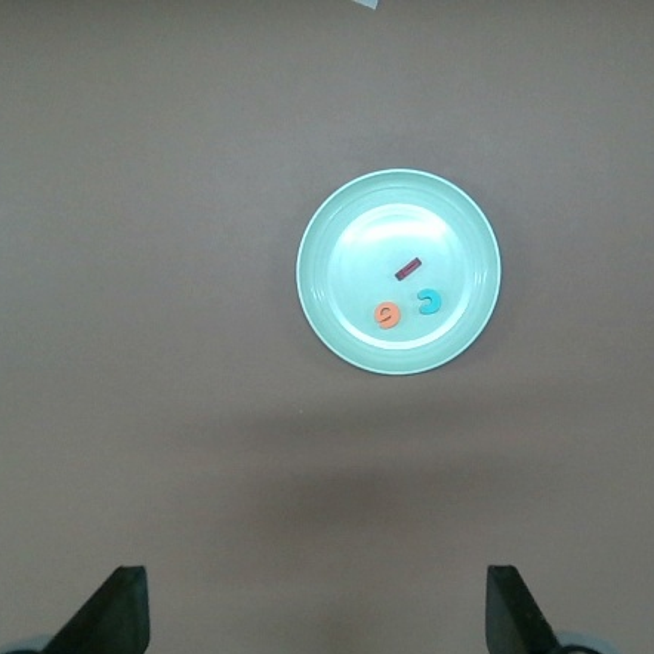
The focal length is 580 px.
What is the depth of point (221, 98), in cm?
56.2
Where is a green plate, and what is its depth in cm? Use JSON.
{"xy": [398, 270], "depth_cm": 57.3}
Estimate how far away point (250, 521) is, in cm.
62.1
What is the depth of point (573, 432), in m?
0.60
